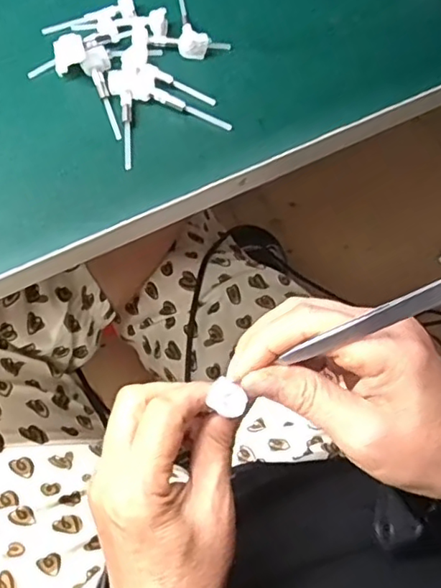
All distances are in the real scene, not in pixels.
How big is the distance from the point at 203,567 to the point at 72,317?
0.833 ft

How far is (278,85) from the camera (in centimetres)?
35.9

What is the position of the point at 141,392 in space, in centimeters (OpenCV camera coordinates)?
(-4.0, 5.0, 28.8)

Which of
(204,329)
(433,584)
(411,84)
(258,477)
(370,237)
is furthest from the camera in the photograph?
(370,237)

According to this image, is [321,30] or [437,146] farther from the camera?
[437,146]

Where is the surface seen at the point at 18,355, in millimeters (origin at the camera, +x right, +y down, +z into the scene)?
(-159, 48, 440)

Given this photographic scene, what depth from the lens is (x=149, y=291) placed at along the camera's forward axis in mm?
539

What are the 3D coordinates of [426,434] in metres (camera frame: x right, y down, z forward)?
(0.087, 0.059, 0.250)

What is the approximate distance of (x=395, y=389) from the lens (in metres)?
0.250

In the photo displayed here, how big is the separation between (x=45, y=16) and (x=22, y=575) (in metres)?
0.385

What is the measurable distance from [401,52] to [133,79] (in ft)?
0.575

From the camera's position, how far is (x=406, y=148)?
1.174 meters

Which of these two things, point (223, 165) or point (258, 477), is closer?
point (223, 165)

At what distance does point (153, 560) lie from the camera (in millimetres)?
254

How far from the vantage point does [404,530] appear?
0.305 metres

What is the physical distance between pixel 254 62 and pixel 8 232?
0.191 metres

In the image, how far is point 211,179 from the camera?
330 mm

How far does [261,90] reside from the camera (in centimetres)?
35.6

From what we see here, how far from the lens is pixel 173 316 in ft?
1.736

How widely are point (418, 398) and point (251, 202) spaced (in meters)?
0.917

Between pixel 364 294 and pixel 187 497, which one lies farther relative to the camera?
pixel 364 294

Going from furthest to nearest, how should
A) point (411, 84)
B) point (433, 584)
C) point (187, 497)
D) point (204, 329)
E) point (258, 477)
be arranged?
point (204, 329)
point (258, 477)
point (411, 84)
point (433, 584)
point (187, 497)

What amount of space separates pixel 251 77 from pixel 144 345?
301 millimetres
